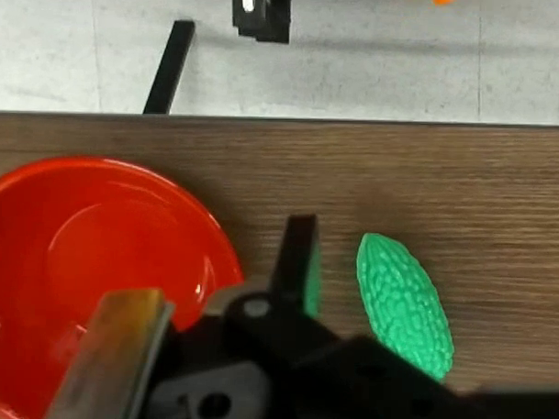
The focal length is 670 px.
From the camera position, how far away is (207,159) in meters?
0.413

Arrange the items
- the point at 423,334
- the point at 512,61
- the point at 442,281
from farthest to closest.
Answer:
the point at 512,61, the point at 442,281, the point at 423,334

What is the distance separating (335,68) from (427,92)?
15.2 cm

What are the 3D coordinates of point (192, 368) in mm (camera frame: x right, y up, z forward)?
(-14, -26, 115)

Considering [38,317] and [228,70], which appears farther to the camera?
[228,70]

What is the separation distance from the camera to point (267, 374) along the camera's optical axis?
0.357ft

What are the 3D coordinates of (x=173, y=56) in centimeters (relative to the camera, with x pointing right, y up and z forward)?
(-15.0, 22.1, 98.9)

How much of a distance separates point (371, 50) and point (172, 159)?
701mm

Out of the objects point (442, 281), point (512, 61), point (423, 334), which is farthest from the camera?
point (512, 61)

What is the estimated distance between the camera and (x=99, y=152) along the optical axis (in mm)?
416

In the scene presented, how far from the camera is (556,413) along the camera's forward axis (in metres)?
0.089

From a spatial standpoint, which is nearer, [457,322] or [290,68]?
[457,322]

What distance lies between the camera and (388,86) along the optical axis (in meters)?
1.058

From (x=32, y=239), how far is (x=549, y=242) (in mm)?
305

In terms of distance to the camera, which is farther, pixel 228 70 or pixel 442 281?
pixel 228 70

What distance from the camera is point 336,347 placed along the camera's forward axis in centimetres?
9.7

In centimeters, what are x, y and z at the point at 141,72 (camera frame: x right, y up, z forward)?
(-21.4, 21.8, 110.1)

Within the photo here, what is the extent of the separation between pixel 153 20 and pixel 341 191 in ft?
2.506

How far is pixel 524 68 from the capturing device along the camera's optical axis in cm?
102.2

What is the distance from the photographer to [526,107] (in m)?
1.037

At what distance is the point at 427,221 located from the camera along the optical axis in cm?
40.5

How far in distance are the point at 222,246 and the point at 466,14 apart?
804 millimetres

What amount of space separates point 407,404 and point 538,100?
104.7cm
